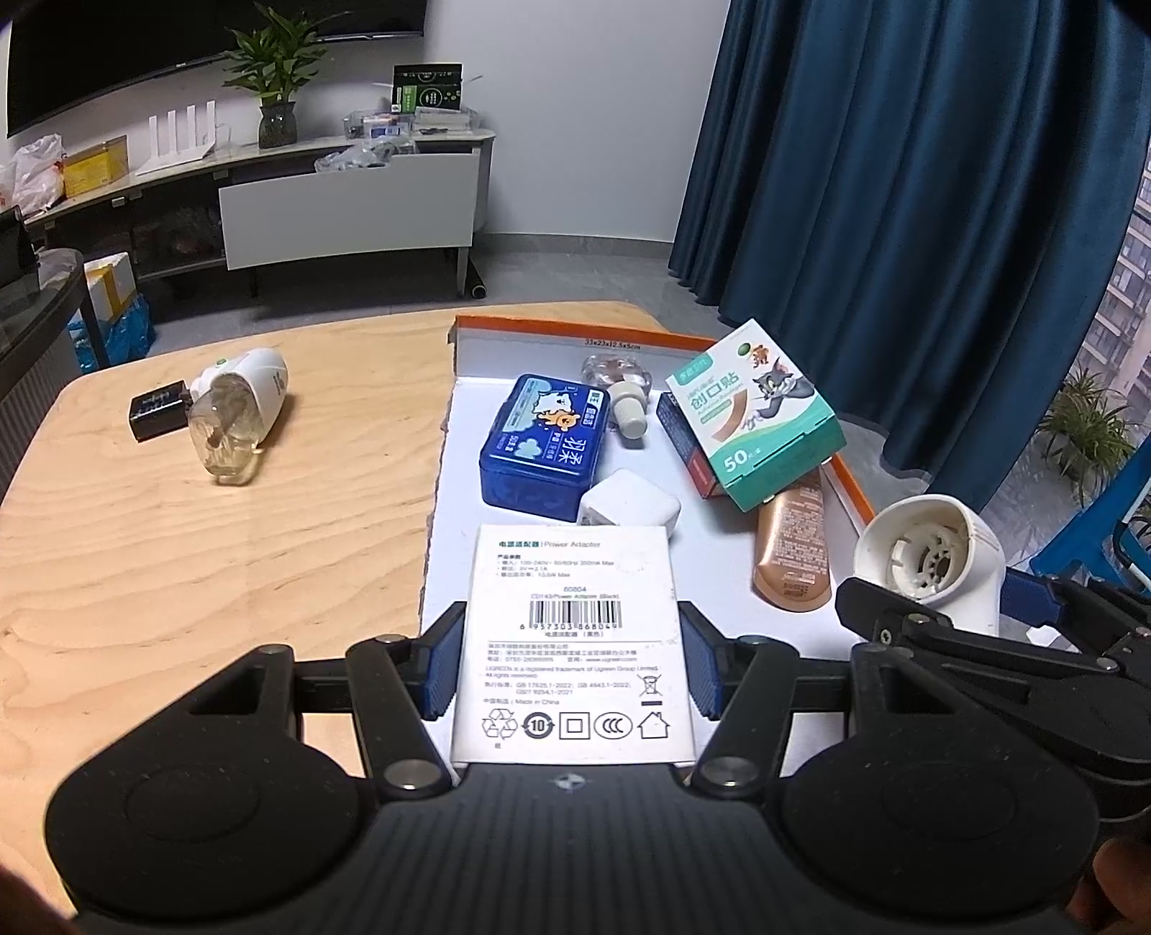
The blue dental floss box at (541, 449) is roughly 6 cm across.
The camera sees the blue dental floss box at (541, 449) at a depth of 28 cm.
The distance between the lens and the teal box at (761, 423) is 27 cm.
